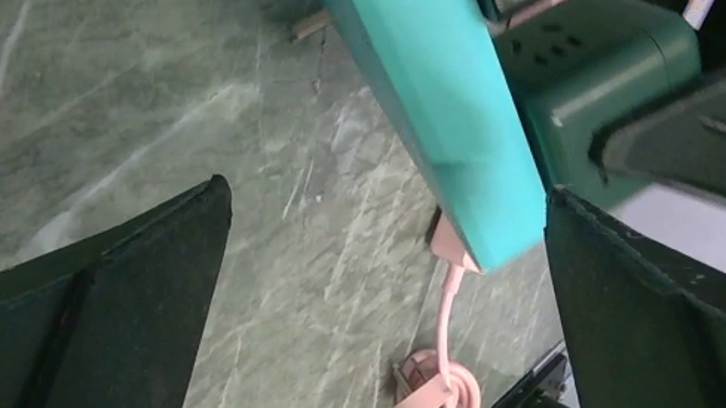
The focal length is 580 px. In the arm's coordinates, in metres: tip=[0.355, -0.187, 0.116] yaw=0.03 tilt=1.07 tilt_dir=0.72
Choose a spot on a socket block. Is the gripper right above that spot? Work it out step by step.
Socket block: at (605, 54)
Going straight down, the gripper lands at: (160, 127)
Gap right in the picture: about 0.066 m
Gap up in the picture: about 0.032 m
Picture right, in the arm's axes = (cos(yaw), sin(yaw)) = (cos(0.03), sin(0.03)) = (1.000, 0.030)
Picture up, in the arm's axes = (-sin(yaw), cos(yaw)) = (-0.030, 1.000)
Move = gap right * picture right + gap up * picture up = 0.066 * (1.000, 0.030) + 0.032 * (-0.030, 1.000) = (0.065, 0.034) m
Goal = tip + move = (0.355, -0.187) + (0.065, 0.034) = (0.420, -0.153) m
Length of the move = sqrt(0.065^2 + 0.034^2) = 0.073 m
Lined up (within 0.02 m)? 0.073 >= 0.02, so no
